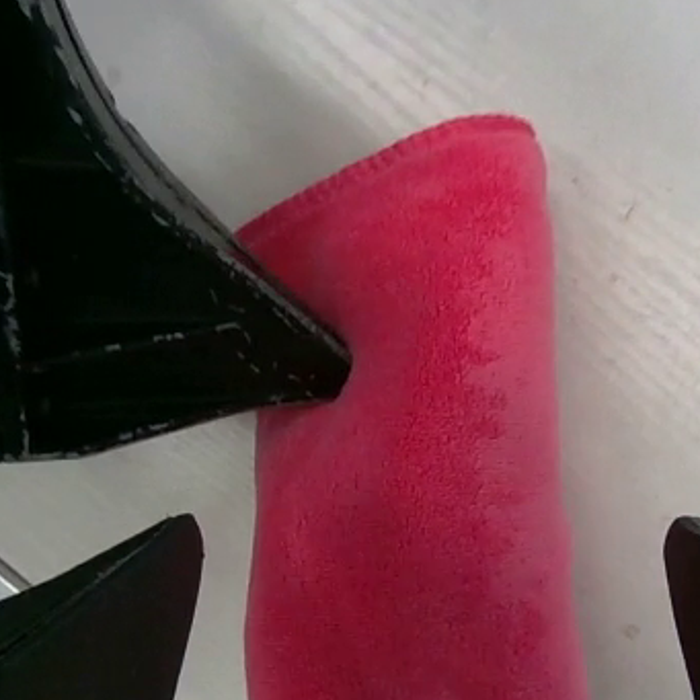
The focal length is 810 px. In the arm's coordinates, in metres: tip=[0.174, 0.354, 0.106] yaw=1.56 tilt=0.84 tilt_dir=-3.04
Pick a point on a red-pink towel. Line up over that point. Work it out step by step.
Red-pink towel: at (415, 653)
Spot straight below the gripper: (451, 511)
Gap right in the image ≈ -0.008 m
Gap up in the image ≈ -0.032 m
Image right, in the arm's axes = (cos(yaw), sin(yaw)) = (cos(1.56), sin(1.56)) = (0.011, 1.000)
Image up, in the arm's axes = (-sin(yaw), cos(yaw)) = (-1.000, 0.011)
Move = gap right × image right + gap up × image up = -0.008 × (0.011, 1.000) + (-0.032) × (-1.000, 0.011) = (0.032, -0.008) m
Goal = tip + move = (0.174, 0.354) + (0.032, -0.008) = (0.206, 0.346) m
Distance to move = √(0.032² + (-0.008)²) = 0.033 m
Already lined up (within 0.02 m)? 0.033 ≥ 0.02, so no
